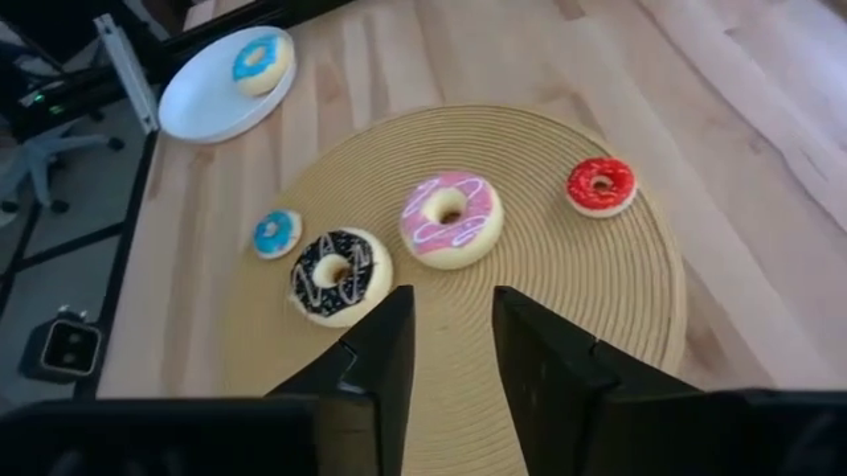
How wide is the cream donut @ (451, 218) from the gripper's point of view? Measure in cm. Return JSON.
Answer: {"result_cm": 7.9}
